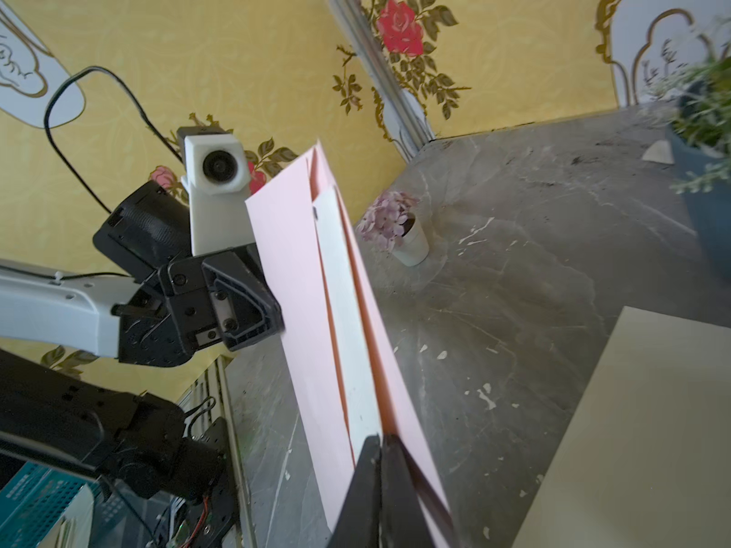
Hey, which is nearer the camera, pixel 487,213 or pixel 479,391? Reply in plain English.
Pixel 479,391 is the nearer one.
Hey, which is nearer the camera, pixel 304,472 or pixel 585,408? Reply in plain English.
Pixel 585,408 is the nearer one.
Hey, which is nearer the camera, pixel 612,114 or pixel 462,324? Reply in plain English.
Pixel 462,324 is the nearer one.
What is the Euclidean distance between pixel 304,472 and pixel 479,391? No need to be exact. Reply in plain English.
Roughly 22 centimeters.
